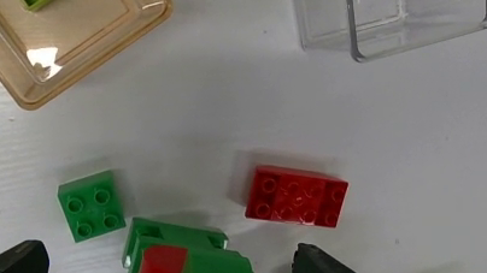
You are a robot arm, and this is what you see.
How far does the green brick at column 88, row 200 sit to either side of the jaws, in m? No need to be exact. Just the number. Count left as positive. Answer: 0.05
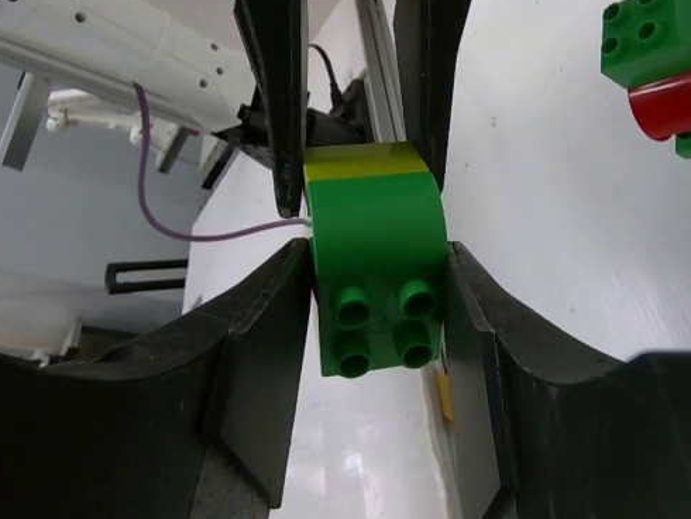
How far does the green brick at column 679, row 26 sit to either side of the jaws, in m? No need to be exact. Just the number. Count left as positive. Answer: -0.11
